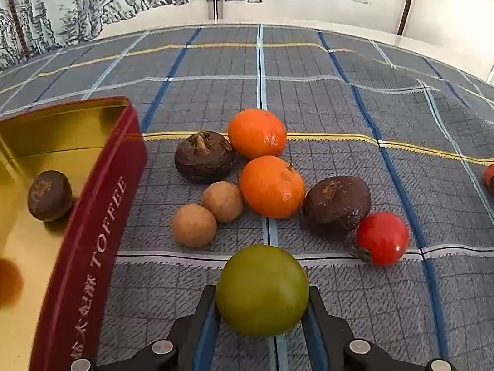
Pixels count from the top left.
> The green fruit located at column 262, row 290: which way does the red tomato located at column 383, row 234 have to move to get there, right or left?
left
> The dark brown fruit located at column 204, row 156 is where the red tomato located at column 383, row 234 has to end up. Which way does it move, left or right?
left
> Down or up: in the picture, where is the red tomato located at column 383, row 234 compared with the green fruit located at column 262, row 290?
up
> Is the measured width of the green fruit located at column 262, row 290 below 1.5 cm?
No
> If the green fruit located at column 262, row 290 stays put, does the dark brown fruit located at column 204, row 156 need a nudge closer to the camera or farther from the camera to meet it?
closer
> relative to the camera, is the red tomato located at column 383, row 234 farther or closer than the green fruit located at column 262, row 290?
farther
